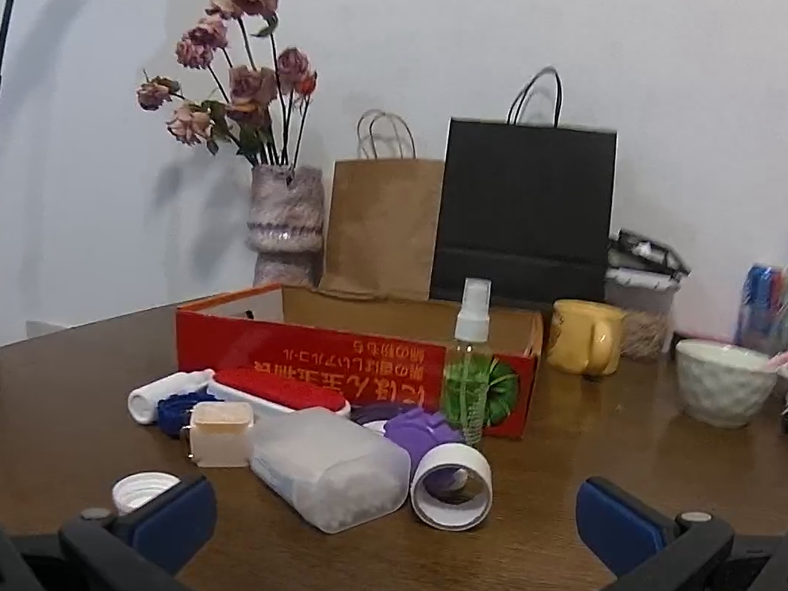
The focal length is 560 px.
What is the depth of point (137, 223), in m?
1.136
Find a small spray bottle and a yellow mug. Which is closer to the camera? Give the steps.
Small spray bottle: at (469, 363), depth ~ 37.7 cm
Yellow mug: at (584, 332), depth ~ 64.0 cm
Comparison: 37.7 < 64.0
Closer to the camera: small spray bottle
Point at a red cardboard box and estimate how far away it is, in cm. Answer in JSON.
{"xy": [382, 349], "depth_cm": 45.3}
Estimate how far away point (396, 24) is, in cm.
87.0
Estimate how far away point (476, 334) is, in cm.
37.2
